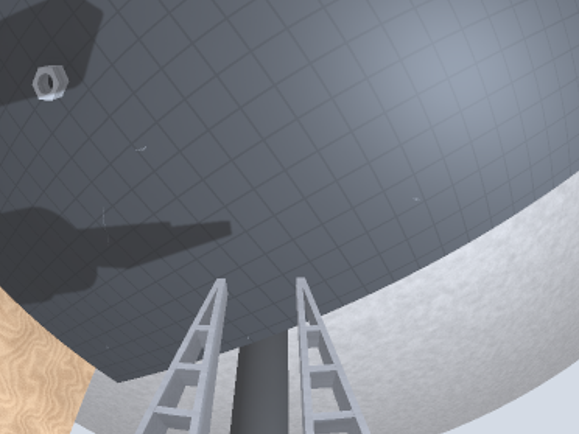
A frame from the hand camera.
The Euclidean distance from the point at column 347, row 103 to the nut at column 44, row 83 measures 17.7 cm.
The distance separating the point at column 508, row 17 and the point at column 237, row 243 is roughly 21.9 cm.
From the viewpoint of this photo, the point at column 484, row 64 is 14.0 cm away.
